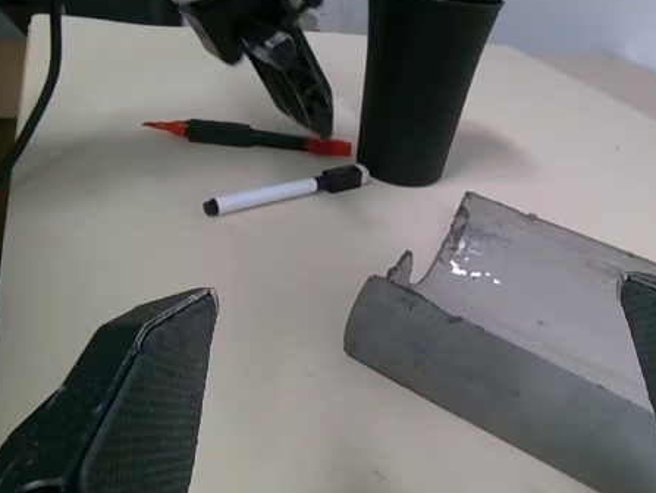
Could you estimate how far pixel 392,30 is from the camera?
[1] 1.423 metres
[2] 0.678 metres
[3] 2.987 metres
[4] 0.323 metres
[4] 0.323 metres

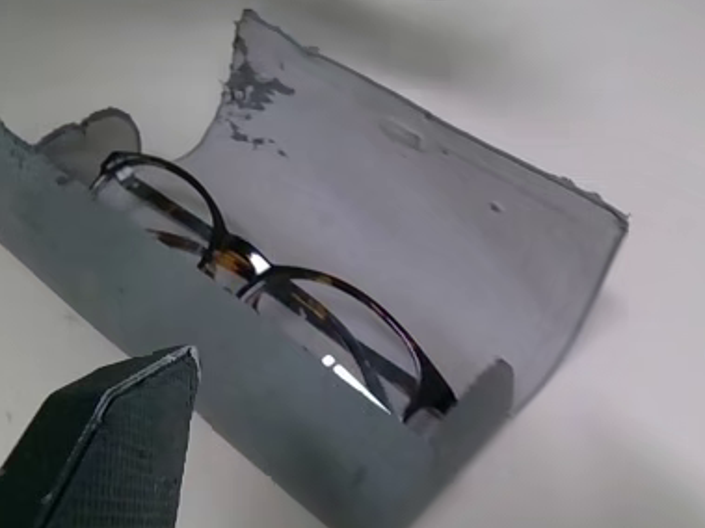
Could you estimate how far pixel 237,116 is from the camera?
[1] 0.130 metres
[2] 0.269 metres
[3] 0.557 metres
[2] 0.269 metres

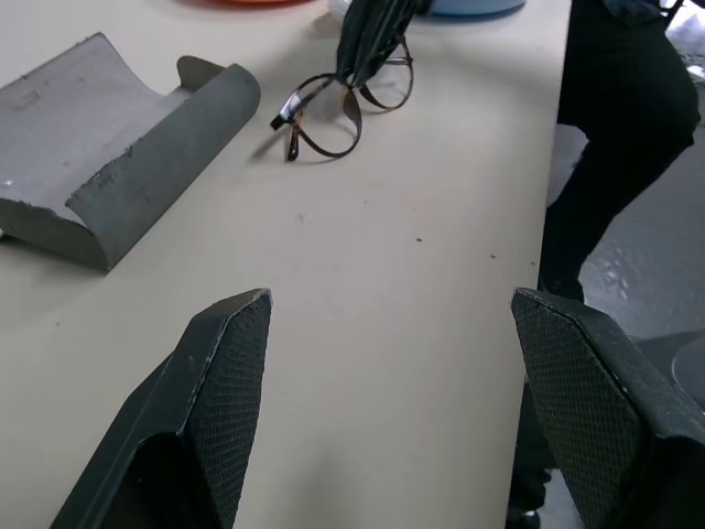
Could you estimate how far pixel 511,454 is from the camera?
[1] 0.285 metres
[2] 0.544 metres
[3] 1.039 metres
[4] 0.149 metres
[4] 0.149 metres

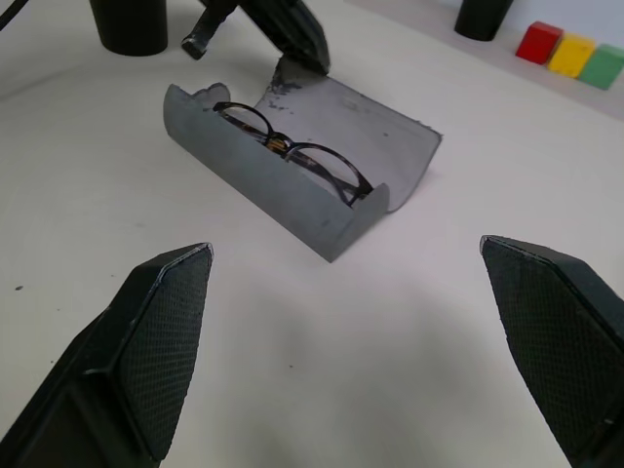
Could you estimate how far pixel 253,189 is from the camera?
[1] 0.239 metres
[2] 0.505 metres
[1] 0.239 metres

